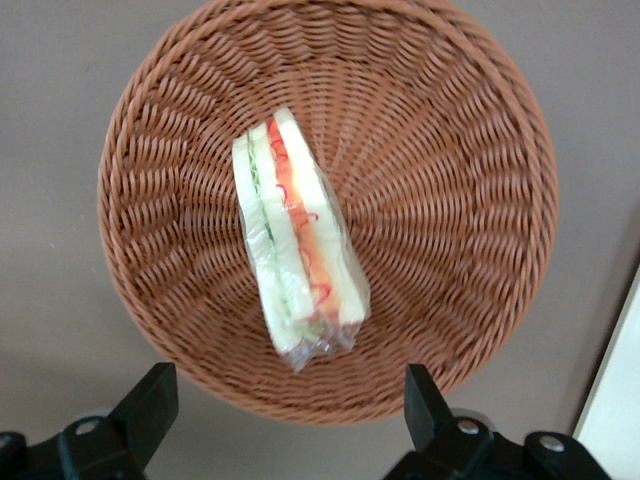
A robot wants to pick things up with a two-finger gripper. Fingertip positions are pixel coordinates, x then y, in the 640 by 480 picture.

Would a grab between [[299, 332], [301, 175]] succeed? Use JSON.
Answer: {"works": false, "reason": "finger_hits_object"}

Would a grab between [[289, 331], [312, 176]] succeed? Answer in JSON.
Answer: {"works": false, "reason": "finger_hits_object"}

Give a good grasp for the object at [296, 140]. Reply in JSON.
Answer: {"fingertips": [[230, 256], [350, 194]]}

